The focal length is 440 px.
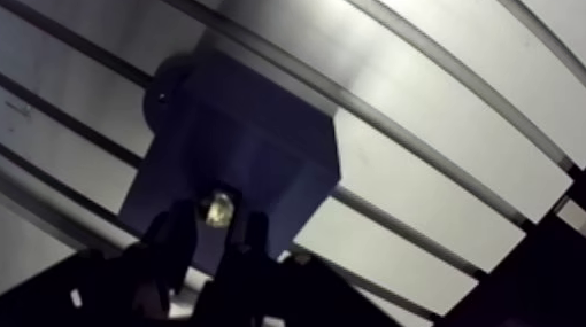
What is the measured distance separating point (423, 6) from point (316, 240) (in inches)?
6.16

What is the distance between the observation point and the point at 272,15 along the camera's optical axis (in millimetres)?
219

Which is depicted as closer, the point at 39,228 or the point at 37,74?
the point at 37,74

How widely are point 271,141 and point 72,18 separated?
14.7 centimetres

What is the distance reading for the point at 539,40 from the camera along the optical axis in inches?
8.47

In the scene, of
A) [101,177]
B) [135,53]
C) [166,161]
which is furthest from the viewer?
[101,177]

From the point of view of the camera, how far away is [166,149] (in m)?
0.170

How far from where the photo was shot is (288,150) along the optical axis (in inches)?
6.94

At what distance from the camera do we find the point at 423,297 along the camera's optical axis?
300 mm

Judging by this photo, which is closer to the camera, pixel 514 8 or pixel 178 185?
pixel 178 185

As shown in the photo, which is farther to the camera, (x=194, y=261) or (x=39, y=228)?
(x=39, y=228)

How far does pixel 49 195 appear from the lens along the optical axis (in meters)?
0.276

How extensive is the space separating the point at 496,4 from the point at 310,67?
0.358 ft

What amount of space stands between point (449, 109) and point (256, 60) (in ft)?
0.363

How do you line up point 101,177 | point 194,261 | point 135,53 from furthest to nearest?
point 101,177 > point 135,53 > point 194,261

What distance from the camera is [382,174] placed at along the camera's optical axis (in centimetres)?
25.7

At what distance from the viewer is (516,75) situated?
0.739 feet

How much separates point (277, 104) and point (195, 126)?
0.052 meters

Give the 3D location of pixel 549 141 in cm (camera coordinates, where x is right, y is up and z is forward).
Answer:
(16.6, 1.5, 25.0)

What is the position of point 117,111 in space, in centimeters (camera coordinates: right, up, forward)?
(-10.3, 3.1, 24.5)

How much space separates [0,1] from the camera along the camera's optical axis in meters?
0.218

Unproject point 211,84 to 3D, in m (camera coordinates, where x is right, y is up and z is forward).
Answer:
(-0.034, 0.033, 0.182)
